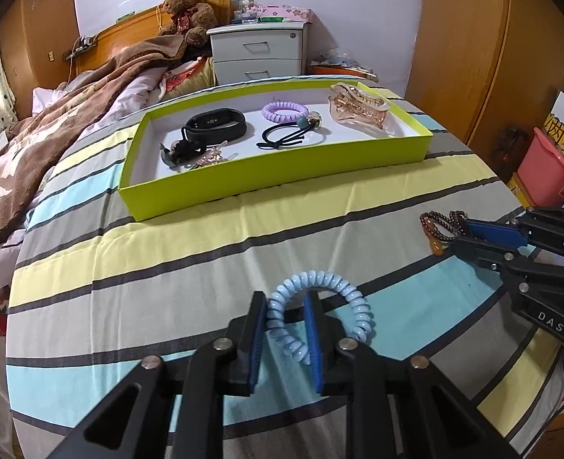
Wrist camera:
What depth would a depth sensor at the camera report for the spot at pixel 224,118?
23.6 centimeters
So how far away from us is the spot at pixel 423,322 in this picture?
11.5 centimeters
Estimate how far from the lens the spot at pixel 369,169 is.
19.6 centimeters
How far is the spot at pixel 298,162 from where the picture was taken?
16.7 centimeters
Estimate depth: the spot at pixel 445,91.
65.9 centimeters
Distance of the spot at pixel 157,228 from the lens?
15.7 centimeters
For this image, is the spot at pixel 368,299 less than 5 centimeters away from the camera?
no
